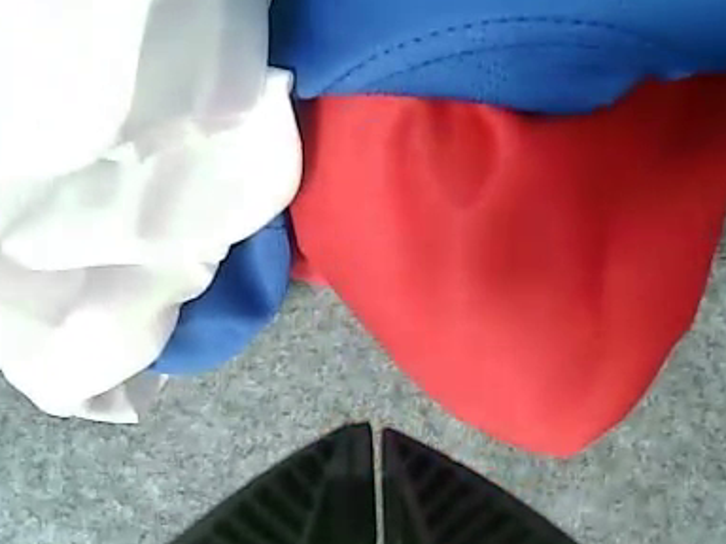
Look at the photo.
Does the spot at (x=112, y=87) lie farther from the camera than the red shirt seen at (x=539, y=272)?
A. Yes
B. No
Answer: B. No
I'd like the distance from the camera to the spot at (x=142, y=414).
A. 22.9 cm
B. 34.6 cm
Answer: A. 22.9 cm
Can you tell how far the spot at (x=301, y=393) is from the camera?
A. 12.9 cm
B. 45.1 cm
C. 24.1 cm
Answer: C. 24.1 cm
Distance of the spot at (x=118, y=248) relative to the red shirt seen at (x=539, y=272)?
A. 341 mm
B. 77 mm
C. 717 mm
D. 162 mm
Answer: B. 77 mm
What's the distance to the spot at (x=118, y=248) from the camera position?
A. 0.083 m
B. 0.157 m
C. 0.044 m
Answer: B. 0.157 m
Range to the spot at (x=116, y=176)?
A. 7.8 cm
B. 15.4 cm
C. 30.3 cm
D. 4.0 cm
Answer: B. 15.4 cm
